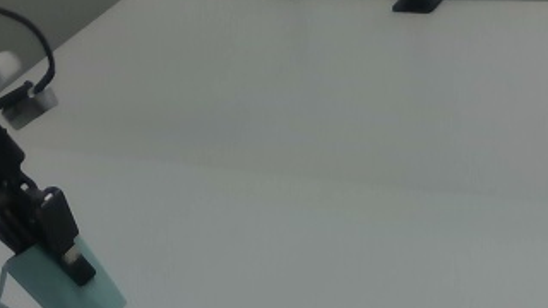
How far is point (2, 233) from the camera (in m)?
1.015
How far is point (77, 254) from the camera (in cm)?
98.5
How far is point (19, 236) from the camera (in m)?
0.985
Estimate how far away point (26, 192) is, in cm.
94.0
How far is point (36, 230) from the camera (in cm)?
96.5
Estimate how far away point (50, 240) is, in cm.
96.2
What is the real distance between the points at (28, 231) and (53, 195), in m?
0.054
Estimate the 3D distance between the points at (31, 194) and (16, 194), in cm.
1.5
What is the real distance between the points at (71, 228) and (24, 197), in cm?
5.3
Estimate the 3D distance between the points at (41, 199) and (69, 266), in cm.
8.6
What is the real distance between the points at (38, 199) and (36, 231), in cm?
5.1
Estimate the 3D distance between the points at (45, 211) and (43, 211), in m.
0.002
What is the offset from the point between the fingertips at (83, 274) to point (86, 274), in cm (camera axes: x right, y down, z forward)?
0.5, 0.0, -1.0
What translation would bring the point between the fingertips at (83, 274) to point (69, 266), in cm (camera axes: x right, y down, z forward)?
-1.0, -0.9, -1.8
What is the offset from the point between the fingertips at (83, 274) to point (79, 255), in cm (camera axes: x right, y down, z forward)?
0.0, -1.9, -1.8
